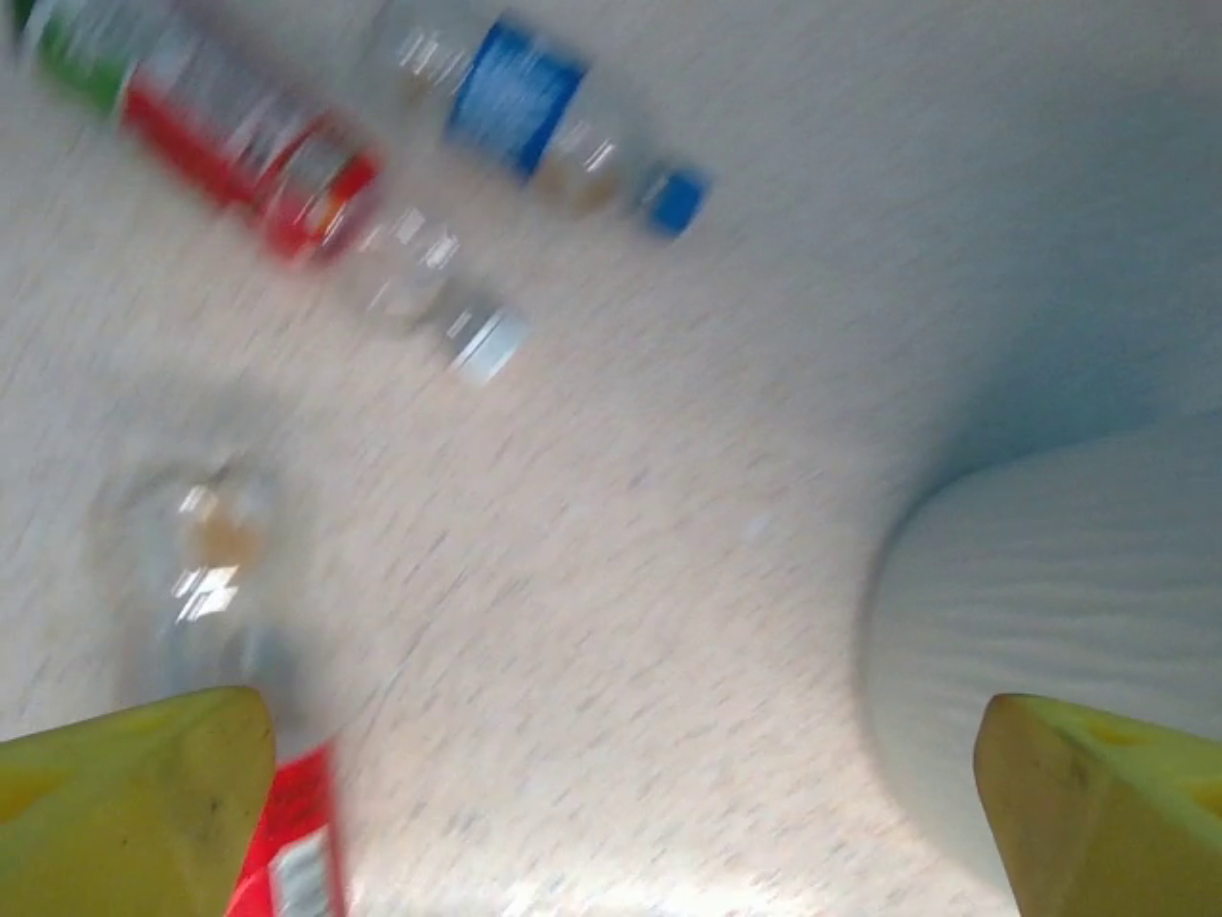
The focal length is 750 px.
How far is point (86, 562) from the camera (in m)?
0.29
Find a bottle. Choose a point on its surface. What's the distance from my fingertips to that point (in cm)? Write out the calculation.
Where the fingertips would meet: at (621, 730), depth: about 9.3 cm
Bottle: at (516, 96), depth: about 30.0 cm
Ahead = object depth - fingertip depth = 30.0 - 9.3 = 20.7 cm
Right of the fingertips: about -4.0 cm
Down from the fingertips: about -18.0 cm
Straight-line distance = sqrt(ahead^2 + right^2 + down^2) = sqrt(20.7^2 + (-4.0)^2 + (-18.0)^2) = 27.7 cm
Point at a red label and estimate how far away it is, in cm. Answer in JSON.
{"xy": [291, 870], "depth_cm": 23.5}
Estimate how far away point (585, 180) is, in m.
0.33
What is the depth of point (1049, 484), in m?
0.30
